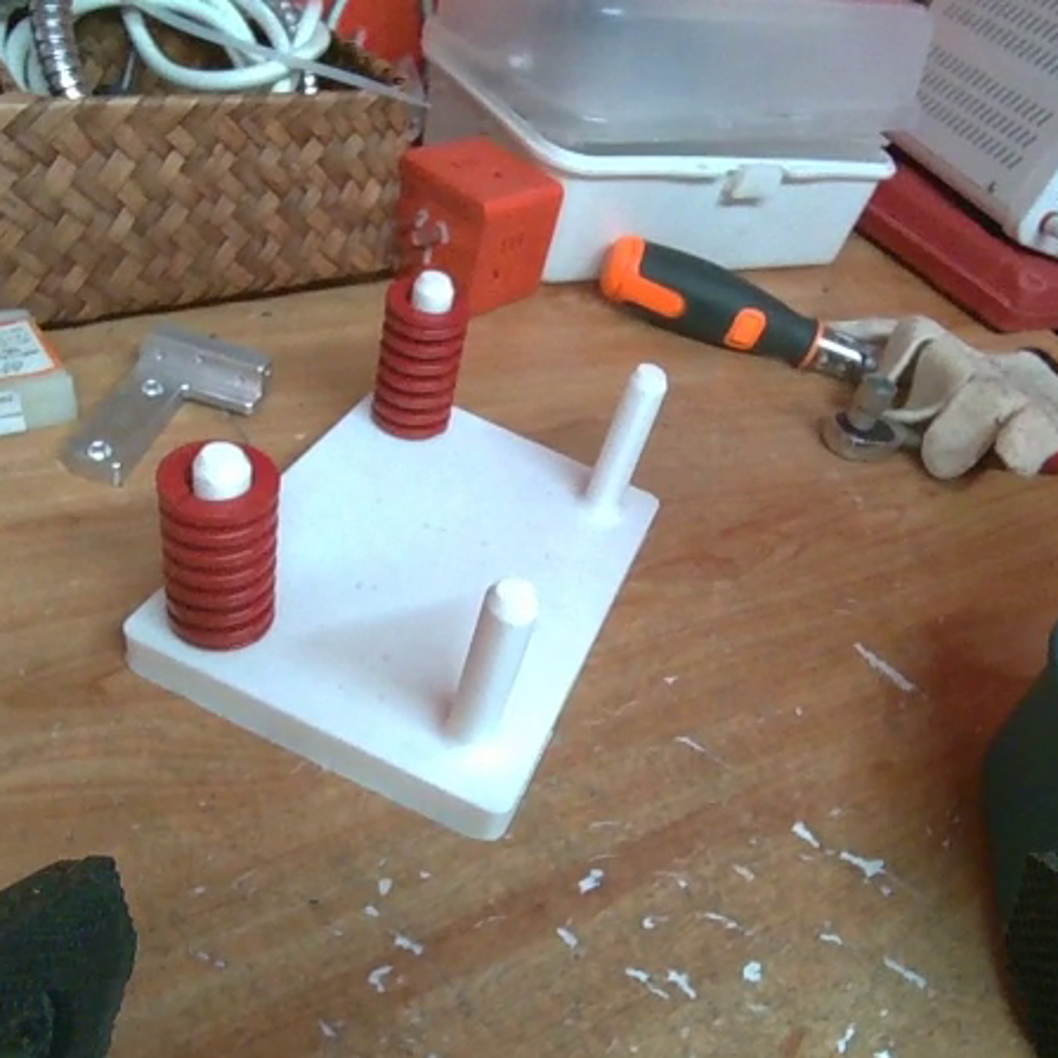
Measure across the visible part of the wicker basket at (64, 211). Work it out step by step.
Real size: about 7.8 cm
Edge pixels: (100, 100), (104, 315)
Size in the image = sqrt((104 - 100)^2 + (315 - 100)^2) = 215 px
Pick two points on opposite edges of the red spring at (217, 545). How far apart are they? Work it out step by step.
Real size: about 2.7 cm
Edge pixels: (164, 545), (275, 545)
Size in the image = 275 - 164 = 111 px
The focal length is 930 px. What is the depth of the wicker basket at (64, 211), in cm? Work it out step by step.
Depth = focal length * real size / size in the image = 930 * 7.8 / 215 = 33.7 cm
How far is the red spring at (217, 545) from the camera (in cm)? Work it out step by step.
Depth = focal length * real size / size in the image = 930 * 2.7 / 111 = 22.6 cm
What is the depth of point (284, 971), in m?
0.22
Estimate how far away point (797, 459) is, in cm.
43.5
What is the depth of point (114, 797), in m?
0.24
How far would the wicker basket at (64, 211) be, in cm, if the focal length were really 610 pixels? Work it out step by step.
Depth = focal length * real size / size in the image = 610 * 7.8 / 215 = 22.1 cm
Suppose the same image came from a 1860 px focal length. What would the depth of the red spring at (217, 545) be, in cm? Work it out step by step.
Depth = focal length * real size / size in the image = 1860 * 2.7 / 111 = 45.2 cm
